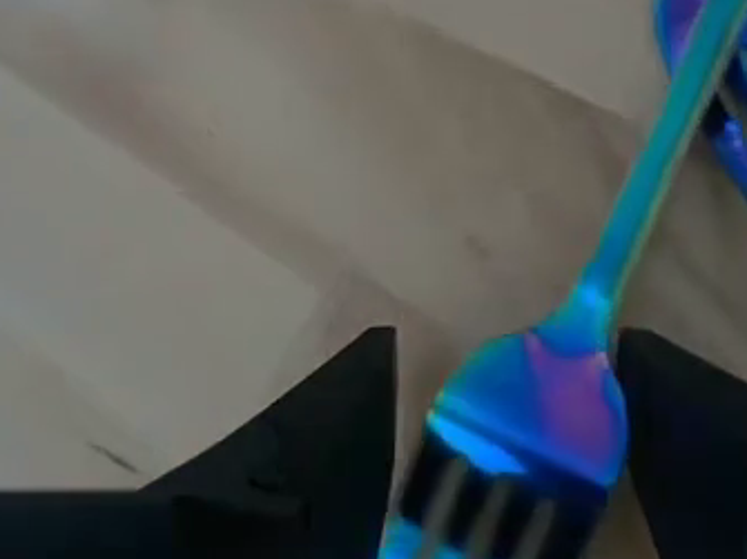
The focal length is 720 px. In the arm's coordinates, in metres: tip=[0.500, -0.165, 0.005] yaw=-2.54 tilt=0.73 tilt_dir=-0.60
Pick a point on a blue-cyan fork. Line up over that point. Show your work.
Blue-cyan fork: at (513, 471)
Going straight down, the gripper lands at: (528, 368)
Gap right in the picture ≈ 0.001 m
Gap up in the picture ≈ -0.015 m
Picture right, in the arm's axes = (cos(yaw), sin(yaw)) = (cos(-2.54), sin(-2.54)) = (-0.824, -0.566)
Picture up, in the arm's axes = (-sin(yaw), cos(yaw)) = (0.566, -0.824)
Move = gap right × picture right + gap up × picture up = 0.001 × (-0.824, -0.566) + (-0.015) × (0.566, -0.824) = (-0.009, 0.012) m
Goal = tip + move = (0.500, -0.165) + (-0.009, 0.012) = (0.491, -0.153) m
Length of the move = √((-0.009)² + 0.012²) = 0.015 m
Lined up before moving (within 0.02 m)? 0.015 < 0.02, so yes
